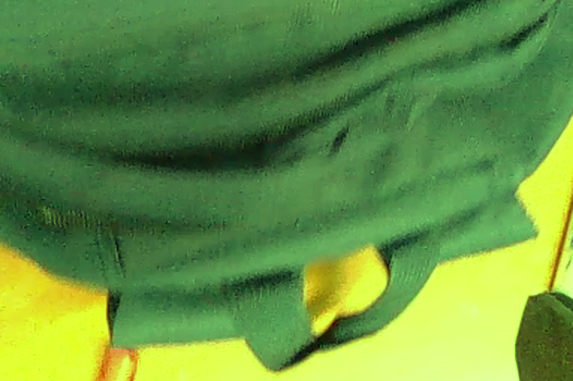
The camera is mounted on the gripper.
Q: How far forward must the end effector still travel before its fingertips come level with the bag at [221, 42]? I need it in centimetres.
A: roughly 12.2 cm
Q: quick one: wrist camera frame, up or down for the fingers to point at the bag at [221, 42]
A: up
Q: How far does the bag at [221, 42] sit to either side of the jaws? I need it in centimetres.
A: 1.0 cm to the left
